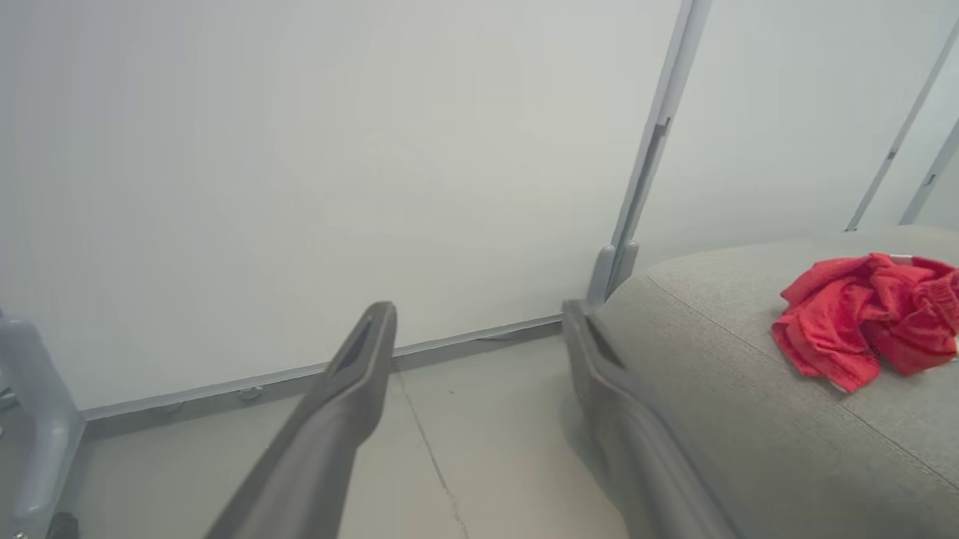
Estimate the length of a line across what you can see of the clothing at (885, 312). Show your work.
Real size ~ 11.3 cm
Endpoints: (877, 253), (894, 368)
Apparent size = sqrt((894 - 877)**2 + (368 - 253)**2) = 116 px
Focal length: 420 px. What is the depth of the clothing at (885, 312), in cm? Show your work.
Distance from the camera = focal length * real size / apparent size = 420 * 11.3 / 116 = 40.9 cm
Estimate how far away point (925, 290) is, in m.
0.357
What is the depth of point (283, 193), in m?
0.541
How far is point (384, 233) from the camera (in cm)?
64.1
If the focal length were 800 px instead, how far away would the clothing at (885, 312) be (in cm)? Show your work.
Distance from the camera = focal length * real size / apparent size = 800 * 11.3 / 116 = 77.9 cm
